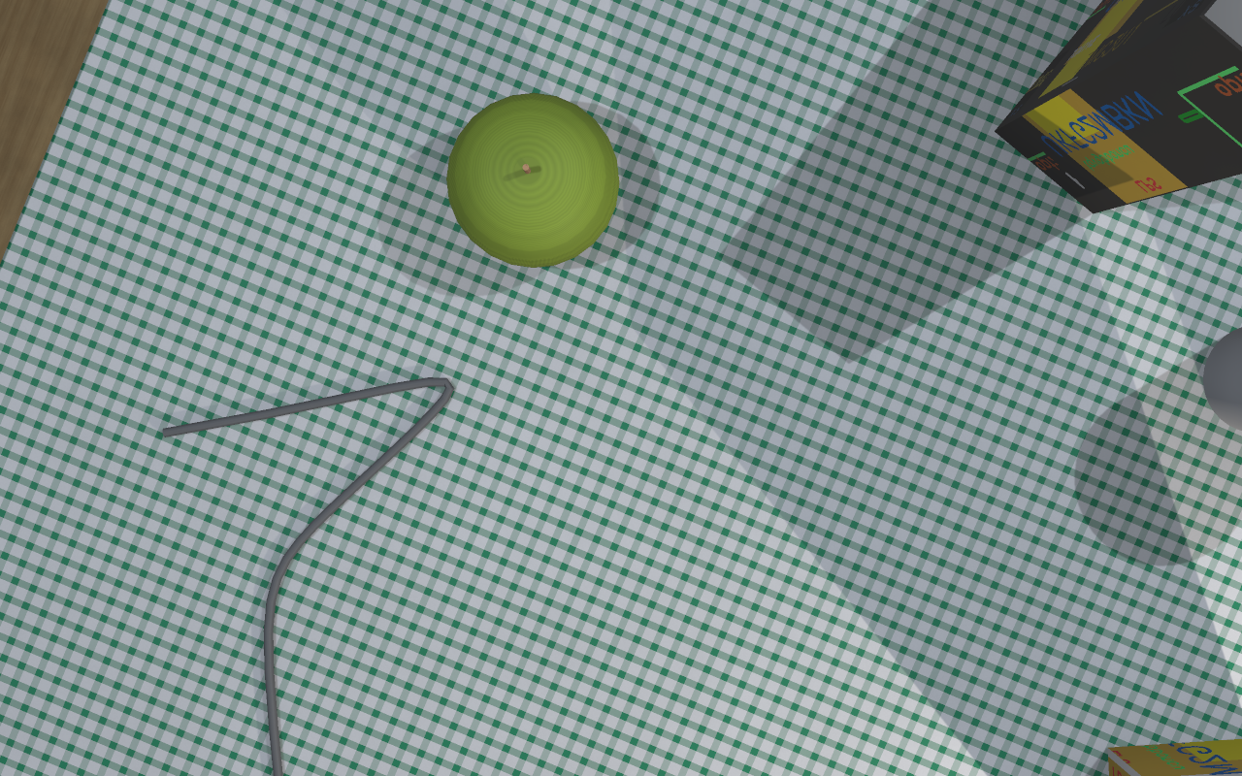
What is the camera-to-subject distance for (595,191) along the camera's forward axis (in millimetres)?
518

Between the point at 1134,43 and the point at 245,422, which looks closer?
the point at 1134,43

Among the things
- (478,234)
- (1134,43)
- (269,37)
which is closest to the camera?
(1134,43)

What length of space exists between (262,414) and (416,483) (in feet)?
0.25

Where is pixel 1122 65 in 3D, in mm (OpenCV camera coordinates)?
(169, -109, 429)

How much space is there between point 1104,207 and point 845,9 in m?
0.14

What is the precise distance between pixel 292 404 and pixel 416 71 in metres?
0.16

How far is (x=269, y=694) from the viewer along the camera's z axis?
0.58 metres

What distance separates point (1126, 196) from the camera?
1.731 feet

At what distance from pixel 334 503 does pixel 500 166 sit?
0.18 metres

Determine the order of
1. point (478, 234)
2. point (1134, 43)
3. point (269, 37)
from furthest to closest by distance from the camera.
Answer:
point (269, 37), point (478, 234), point (1134, 43)

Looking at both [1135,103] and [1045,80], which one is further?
[1045,80]

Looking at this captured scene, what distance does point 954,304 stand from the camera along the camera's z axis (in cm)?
57.6

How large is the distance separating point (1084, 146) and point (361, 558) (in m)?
0.36

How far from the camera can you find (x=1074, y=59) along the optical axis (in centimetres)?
51.7

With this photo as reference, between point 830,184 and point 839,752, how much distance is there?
0.849ft

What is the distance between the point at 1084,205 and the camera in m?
0.57

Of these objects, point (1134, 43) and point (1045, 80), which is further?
point (1045, 80)

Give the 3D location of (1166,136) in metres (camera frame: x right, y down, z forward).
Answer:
(0.194, -0.089, 0.452)

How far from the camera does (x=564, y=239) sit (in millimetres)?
520

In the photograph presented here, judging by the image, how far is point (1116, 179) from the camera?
52.0 centimetres

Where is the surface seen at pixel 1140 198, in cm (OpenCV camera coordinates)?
(21.2, -7.7, 51.8)

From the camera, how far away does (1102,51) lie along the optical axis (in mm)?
470
